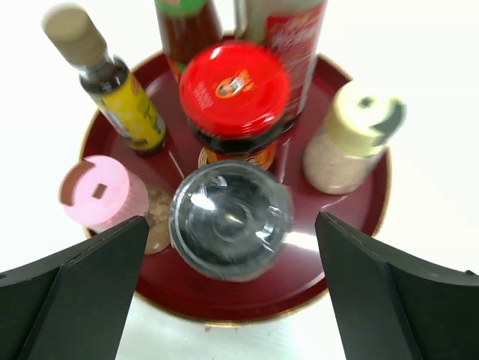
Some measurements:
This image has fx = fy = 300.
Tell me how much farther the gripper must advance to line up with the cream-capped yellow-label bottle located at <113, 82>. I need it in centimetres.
11.7 cm.
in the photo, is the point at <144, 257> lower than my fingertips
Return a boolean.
True.
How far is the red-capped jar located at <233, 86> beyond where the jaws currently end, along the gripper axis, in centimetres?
7.3 cm.
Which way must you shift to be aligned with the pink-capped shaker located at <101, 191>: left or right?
Left.
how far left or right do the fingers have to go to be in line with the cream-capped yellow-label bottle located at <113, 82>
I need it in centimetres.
8.9 cm left.
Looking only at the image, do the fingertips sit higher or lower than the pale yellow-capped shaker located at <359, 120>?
Lower.
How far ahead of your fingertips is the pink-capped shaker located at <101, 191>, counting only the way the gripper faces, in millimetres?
36 mm.
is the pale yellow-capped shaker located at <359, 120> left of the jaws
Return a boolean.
False
